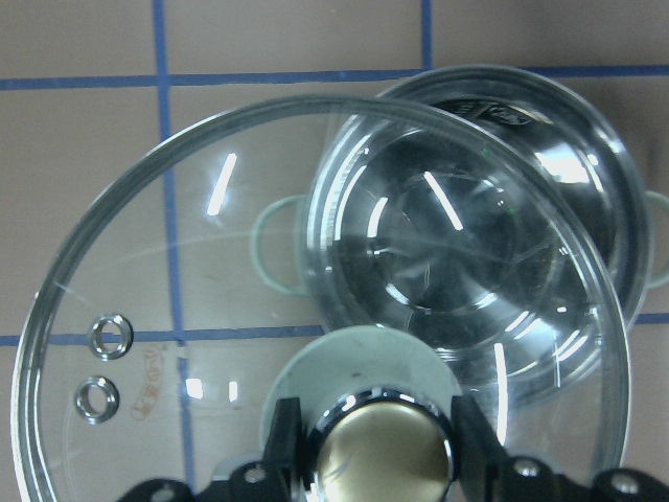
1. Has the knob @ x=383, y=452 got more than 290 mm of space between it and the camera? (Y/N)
N
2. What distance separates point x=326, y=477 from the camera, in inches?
The camera is 5.5 in from point x=326, y=477.
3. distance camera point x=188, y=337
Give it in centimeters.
Its depth is about 46.8 cm.
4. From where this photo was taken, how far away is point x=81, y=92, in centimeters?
43.7 cm.
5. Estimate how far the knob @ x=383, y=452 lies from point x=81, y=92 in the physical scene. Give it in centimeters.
Roughly 43.5 cm.
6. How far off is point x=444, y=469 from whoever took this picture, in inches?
5.6 in, roughly.
